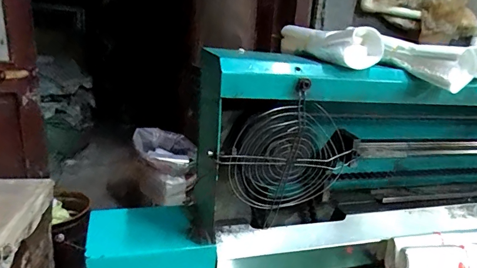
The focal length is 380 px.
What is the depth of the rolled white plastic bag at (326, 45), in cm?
58.9
